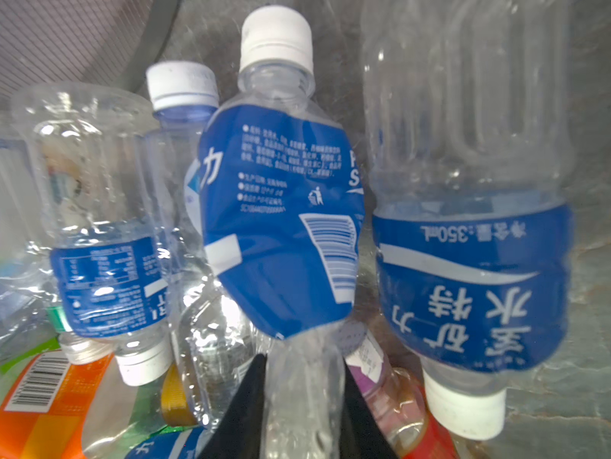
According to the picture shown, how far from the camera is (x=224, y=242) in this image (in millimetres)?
74

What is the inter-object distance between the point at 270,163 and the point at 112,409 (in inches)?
7.98

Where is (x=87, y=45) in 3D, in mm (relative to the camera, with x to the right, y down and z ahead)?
(-113, -88, 126)

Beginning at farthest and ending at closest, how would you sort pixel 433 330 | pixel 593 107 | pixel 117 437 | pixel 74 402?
pixel 74 402 → pixel 117 437 → pixel 593 107 → pixel 433 330

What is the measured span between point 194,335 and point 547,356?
5.52 inches

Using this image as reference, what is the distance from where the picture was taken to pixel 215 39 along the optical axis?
146mm

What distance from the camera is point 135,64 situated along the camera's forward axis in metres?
0.151

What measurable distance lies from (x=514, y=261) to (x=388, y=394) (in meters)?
0.081

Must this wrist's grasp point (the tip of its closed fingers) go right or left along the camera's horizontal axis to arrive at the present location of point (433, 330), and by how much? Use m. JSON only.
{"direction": "right", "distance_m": 0.047}

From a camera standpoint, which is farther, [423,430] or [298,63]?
[423,430]

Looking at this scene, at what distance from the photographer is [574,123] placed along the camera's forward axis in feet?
0.373

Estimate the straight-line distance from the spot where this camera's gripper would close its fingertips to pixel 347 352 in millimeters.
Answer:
35

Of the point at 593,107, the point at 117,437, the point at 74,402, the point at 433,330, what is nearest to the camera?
the point at 433,330

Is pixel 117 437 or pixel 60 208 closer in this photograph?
pixel 60 208

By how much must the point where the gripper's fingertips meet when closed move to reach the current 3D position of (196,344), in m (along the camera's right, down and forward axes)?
(-0.051, 0.007, 0.035)

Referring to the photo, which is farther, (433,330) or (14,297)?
(14,297)

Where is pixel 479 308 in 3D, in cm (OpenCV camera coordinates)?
(5.2, 2.2, 8.0)

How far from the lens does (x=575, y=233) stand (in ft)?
0.402

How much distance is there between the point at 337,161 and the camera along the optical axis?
0.091m

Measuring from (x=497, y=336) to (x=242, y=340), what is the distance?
104mm

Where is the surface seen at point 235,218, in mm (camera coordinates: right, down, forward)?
(-21, -3, 75)

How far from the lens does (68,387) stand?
7.55 inches

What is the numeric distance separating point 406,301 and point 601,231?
0.103 metres

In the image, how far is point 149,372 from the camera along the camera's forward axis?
0.529 ft

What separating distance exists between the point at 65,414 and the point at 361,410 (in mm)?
234

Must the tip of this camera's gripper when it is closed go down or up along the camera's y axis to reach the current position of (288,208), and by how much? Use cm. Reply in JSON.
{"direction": "up", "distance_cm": 5.4}

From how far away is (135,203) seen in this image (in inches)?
5.30
